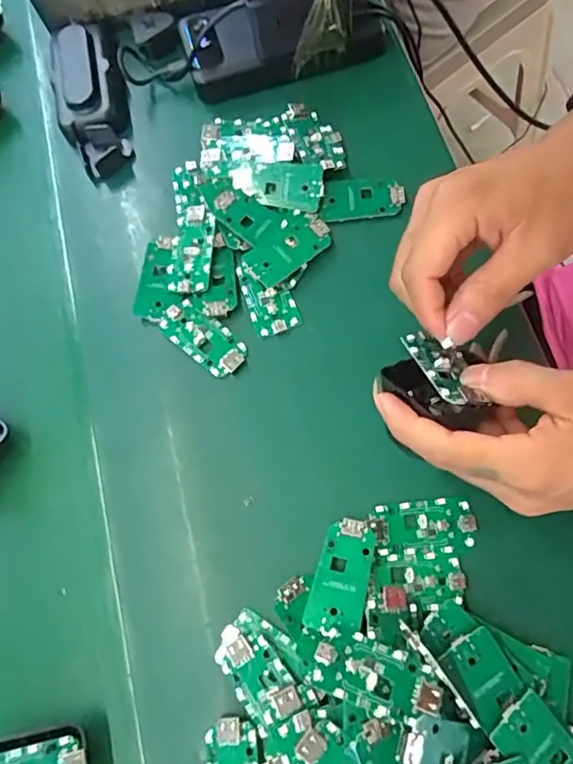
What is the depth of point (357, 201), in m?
0.404
